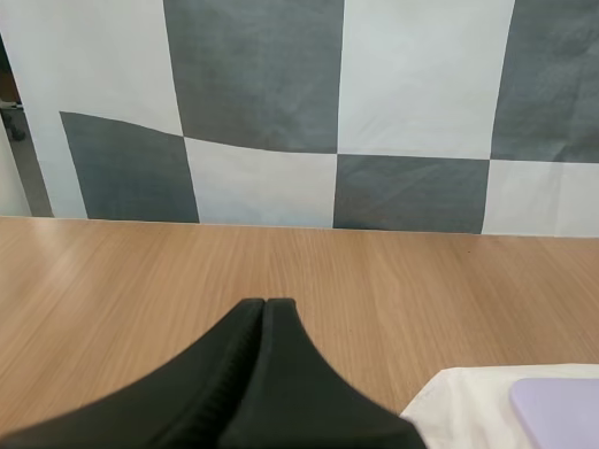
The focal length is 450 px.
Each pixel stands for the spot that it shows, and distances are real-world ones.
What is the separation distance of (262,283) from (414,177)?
7.35 inches

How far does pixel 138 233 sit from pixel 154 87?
0.139m

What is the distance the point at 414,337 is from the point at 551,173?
24.8cm

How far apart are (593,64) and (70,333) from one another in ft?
1.653

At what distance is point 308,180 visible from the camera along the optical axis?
446 mm

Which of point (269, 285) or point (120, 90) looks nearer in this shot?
point (269, 285)

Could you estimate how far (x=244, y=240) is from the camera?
0.435 m

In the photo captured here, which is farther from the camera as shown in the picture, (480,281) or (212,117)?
(212,117)

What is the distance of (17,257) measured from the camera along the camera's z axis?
400 millimetres

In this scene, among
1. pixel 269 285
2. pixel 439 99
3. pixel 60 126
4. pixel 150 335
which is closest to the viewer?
pixel 150 335

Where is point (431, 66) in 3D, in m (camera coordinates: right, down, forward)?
(0.124, -0.148, 0.413)

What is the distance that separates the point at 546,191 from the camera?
0.446 m

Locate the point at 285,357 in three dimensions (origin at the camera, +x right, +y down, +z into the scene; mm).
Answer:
(-3, 27, 91)

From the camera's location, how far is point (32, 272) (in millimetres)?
383

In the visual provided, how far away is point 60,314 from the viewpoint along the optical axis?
340 mm

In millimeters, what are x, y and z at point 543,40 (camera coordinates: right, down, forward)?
(227, -172, 404)

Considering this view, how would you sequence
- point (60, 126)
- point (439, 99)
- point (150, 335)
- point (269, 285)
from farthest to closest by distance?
point (60, 126)
point (439, 99)
point (269, 285)
point (150, 335)

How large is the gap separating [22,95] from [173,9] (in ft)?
0.590

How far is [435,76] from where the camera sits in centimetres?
41.6

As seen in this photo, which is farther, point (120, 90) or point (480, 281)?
point (120, 90)

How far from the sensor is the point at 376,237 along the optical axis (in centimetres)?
44.5

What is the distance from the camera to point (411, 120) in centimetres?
42.8

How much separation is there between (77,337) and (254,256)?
15.5cm
